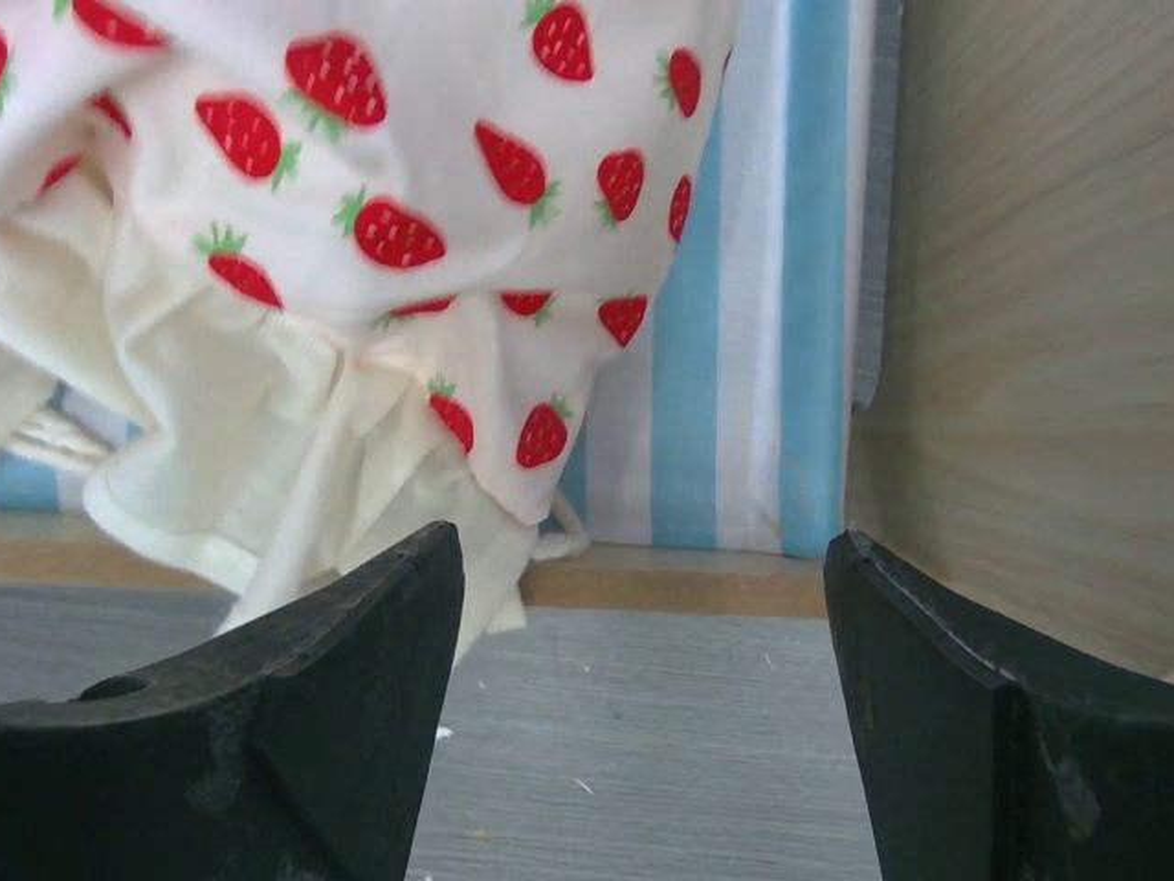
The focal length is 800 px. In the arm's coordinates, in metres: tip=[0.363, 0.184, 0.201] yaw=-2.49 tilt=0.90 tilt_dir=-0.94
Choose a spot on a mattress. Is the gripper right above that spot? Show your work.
Mattress: pixel (708, 459)
Where the gripper would land: (638, 517)
Error right in the picture: about 0.021 m
Error up in the picture: about 0.017 m
Picture right, in the arm's axes = (cos(yaw), sin(yaw)) = (cos(-2.49), sin(-2.49)) = (-0.795, -0.606)
Picture up, in the arm's axes = (-sin(yaw), cos(yaw)) = (0.606, -0.795)
Move = error right * picture right + error up * picture up = 0.021 * (-0.795, -0.606) + 0.017 * (0.606, -0.795) = (-0.006, -0.026) m
Goal = tip + move = (0.363, 0.184) + (-0.006, -0.026) = (0.357, 0.158) m
Distance to move = sqrt((-0.006)^2 + (-0.026)^2) = 0.027 m
Lined up (within 0.02 m)? 0.027 >= 0.02, so no
